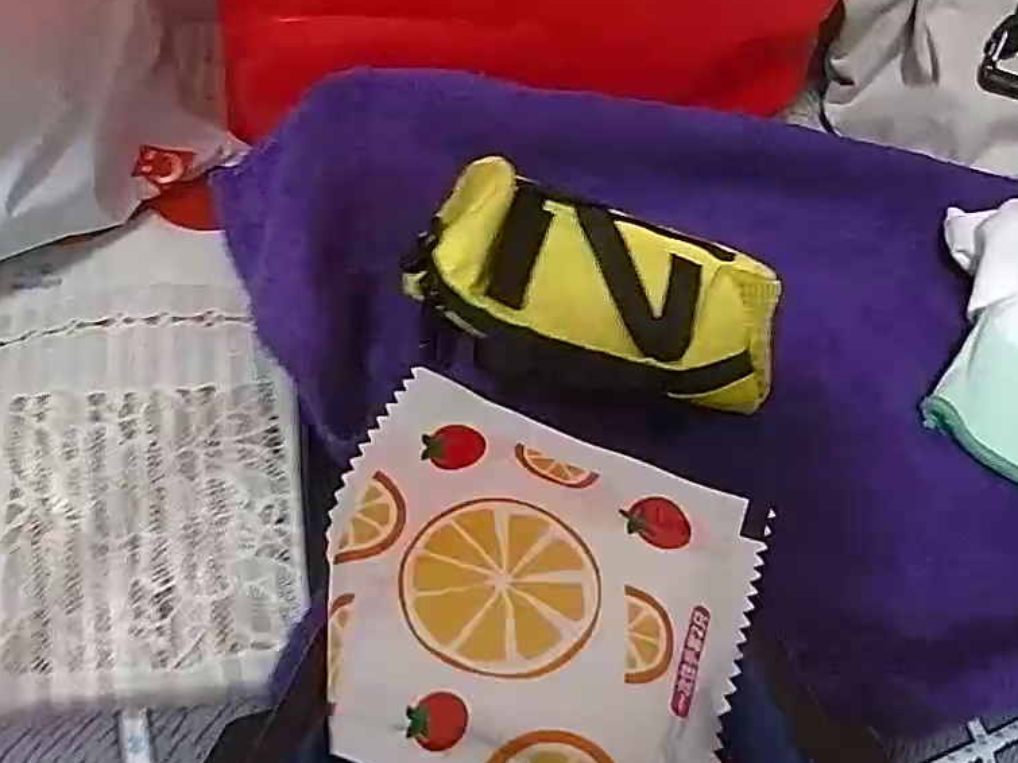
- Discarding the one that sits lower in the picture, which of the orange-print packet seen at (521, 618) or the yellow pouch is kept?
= the yellow pouch
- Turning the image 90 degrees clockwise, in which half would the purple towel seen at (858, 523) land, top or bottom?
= bottom
